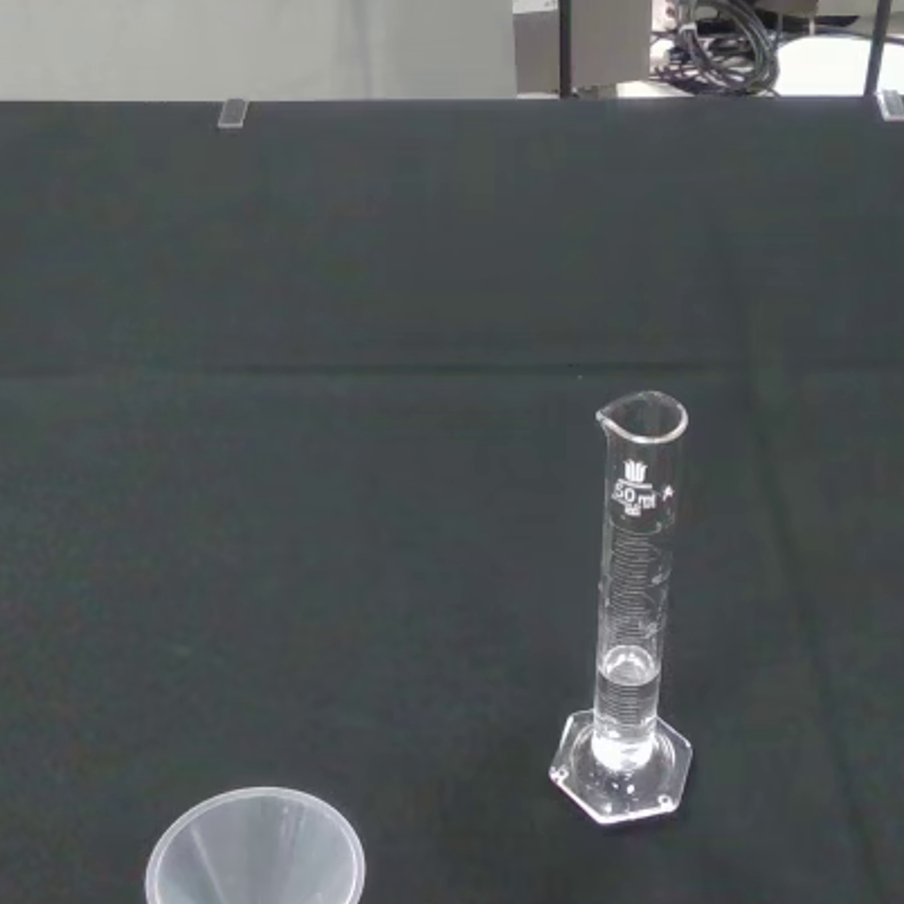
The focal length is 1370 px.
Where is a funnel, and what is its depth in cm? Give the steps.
Position in the image: (257, 873)
Edges: (147, 875), (363, 875)
Span in the image = 363 - 147 = 216 px
Real span ~ 6.2 cm
Distance = focal length * real span / span in the image = 1370 * 6.2 / 216 = 39.3 cm
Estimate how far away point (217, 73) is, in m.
2.10
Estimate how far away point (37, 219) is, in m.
0.92
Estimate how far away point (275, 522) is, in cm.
70.4
